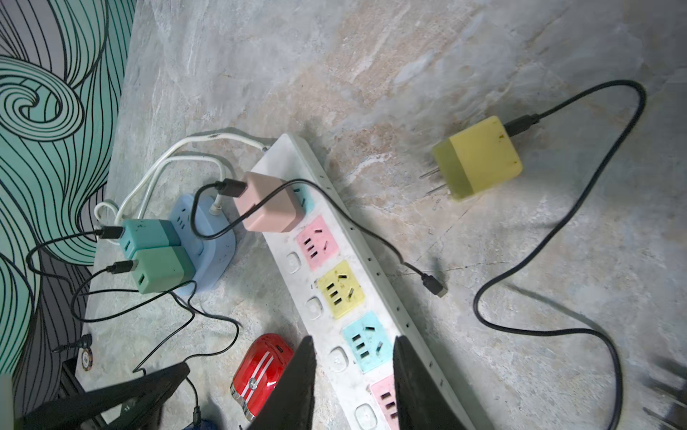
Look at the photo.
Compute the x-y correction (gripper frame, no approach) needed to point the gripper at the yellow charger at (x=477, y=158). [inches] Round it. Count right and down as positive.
3, -2
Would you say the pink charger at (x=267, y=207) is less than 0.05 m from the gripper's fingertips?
Nope
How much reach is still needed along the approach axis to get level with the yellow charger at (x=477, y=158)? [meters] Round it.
0.10
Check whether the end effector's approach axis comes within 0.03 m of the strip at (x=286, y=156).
Nope
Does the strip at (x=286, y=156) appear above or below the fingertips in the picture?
Above
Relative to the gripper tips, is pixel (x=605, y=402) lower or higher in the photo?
Lower
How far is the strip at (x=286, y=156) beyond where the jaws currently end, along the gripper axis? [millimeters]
161
